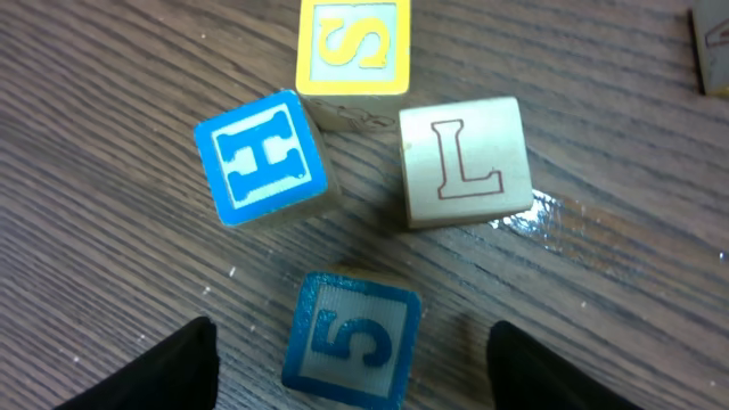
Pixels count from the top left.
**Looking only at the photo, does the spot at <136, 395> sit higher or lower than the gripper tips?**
The spot at <136, 395> is lower in the photo.

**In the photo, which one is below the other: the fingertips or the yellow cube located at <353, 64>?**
The fingertips appear below the yellow cube located at <353, 64> in the photo.

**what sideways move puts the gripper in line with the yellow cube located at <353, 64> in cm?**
It's 0.2 cm left.

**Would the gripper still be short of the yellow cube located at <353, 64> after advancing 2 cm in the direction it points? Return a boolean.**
True

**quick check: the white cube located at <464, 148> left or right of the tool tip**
I'm going with right.

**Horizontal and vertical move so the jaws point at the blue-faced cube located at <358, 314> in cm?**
The move is 0.1 cm left and 1.0 cm up.

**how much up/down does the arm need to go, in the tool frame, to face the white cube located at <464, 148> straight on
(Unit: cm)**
Moving 4.5 cm up aligns it.

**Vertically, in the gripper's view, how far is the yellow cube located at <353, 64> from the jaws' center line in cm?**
About 6.4 cm up.

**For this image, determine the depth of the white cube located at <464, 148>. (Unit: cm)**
9.3 cm or so.

